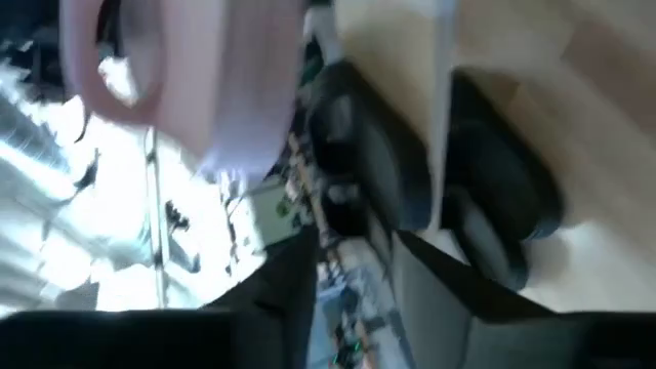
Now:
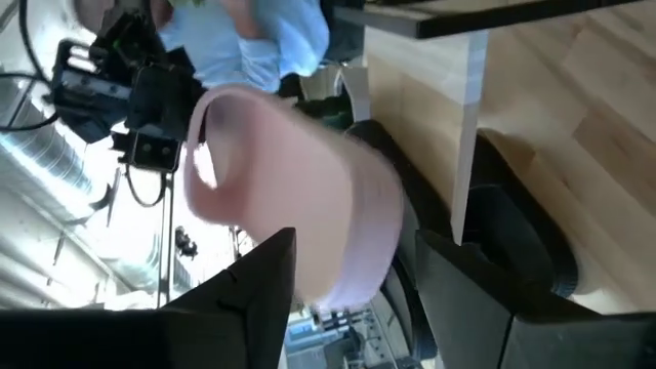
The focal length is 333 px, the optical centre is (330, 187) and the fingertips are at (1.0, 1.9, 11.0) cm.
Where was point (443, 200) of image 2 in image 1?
[418, 135]
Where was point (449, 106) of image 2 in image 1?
[420, 26]
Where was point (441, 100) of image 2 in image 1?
[412, 22]
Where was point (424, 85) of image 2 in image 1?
[394, 9]
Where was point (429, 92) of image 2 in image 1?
[402, 17]
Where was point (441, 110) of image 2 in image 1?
[412, 33]
